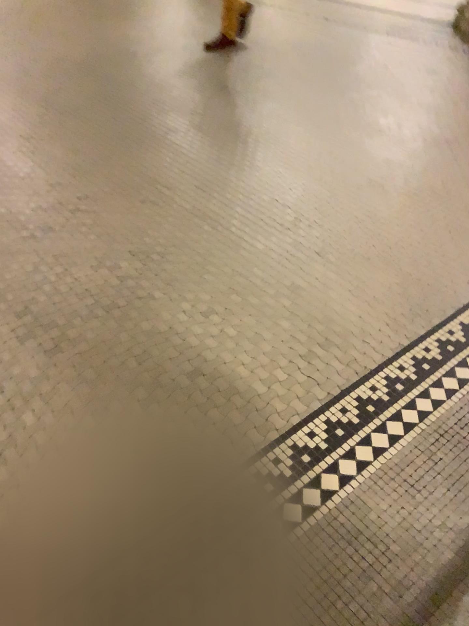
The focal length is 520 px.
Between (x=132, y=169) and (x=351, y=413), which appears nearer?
(x=351, y=413)

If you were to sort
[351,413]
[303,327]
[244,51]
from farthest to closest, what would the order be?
1. [244,51]
2. [303,327]
3. [351,413]

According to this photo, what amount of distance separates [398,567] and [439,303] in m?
0.95

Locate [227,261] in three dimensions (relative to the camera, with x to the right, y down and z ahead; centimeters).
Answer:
(-2, -17, 197)

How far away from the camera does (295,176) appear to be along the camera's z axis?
255 cm

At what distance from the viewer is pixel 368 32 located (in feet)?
14.3

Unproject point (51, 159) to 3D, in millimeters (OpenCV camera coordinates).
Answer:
(-949, -767, 2707)

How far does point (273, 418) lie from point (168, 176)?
1547 millimetres

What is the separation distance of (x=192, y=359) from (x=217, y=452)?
337 millimetres

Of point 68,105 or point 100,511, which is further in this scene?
point 68,105

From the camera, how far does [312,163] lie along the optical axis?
265cm

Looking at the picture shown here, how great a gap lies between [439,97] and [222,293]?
101 inches

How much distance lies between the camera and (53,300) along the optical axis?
5.92 ft

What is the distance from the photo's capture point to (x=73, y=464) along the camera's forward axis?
1301 millimetres

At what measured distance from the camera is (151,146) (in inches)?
112

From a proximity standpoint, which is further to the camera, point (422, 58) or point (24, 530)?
point (422, 58)

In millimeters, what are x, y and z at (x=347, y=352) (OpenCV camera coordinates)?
(349, 141, 1599)

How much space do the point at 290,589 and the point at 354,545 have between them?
0.17 m

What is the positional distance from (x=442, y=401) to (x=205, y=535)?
0.74 m

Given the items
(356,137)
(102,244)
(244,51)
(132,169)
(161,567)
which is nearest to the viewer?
(161,567)

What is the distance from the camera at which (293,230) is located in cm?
215

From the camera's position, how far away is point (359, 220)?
221cm

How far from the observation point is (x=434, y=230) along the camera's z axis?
2.18 meters
